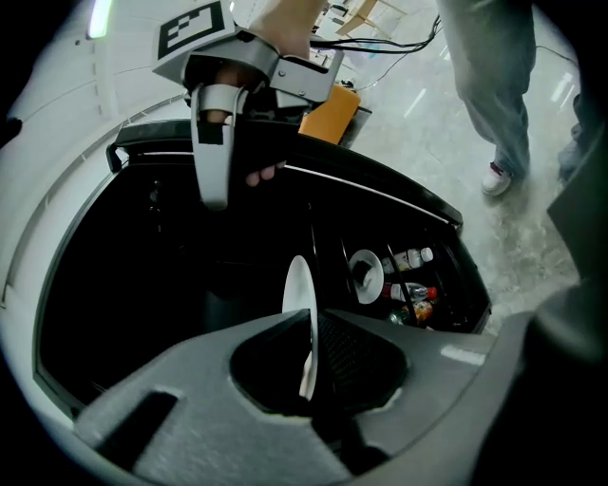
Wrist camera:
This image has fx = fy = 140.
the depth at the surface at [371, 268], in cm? 34.7 cm
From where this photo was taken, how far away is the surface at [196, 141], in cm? 7.7 cm
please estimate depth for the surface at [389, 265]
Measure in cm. 42.0 cm
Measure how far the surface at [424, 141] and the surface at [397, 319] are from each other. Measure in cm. 85.4 cm
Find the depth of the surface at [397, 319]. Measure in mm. 334 mm
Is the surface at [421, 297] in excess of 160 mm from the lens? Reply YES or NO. YES
